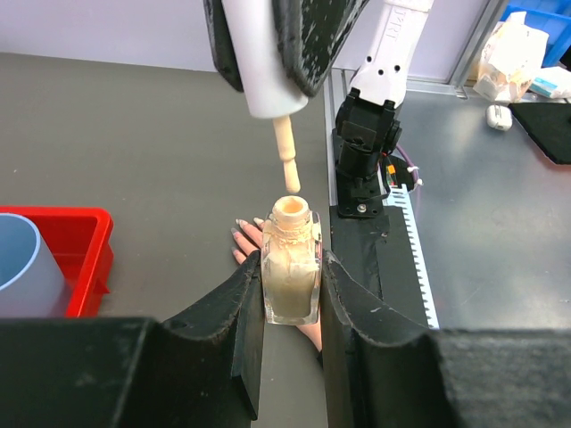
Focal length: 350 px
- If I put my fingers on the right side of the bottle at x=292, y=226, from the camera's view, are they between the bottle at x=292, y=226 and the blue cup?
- No.
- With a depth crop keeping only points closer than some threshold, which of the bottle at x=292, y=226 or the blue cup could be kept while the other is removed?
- The bottle.
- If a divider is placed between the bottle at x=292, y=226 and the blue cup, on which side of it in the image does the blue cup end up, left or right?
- Left.
